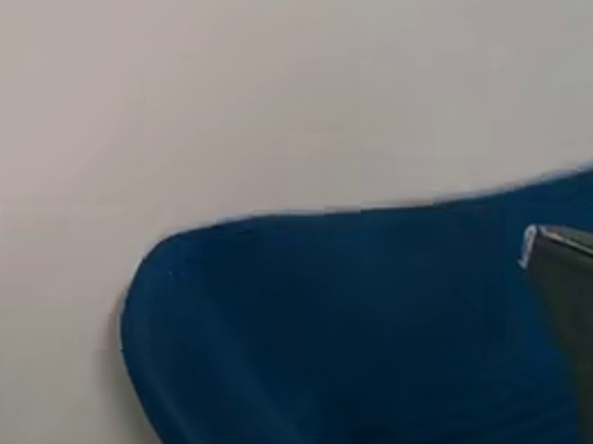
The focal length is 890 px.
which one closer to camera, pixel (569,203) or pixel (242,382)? pixel (242,382)
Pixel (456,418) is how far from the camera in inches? 6.1 in
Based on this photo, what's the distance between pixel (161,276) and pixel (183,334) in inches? 0.5 in
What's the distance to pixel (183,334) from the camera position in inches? 6.0 in
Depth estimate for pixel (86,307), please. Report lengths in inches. 6.1 in
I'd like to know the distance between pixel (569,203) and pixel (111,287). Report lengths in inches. 3.7 in
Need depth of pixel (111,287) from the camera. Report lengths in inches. 6.3 in
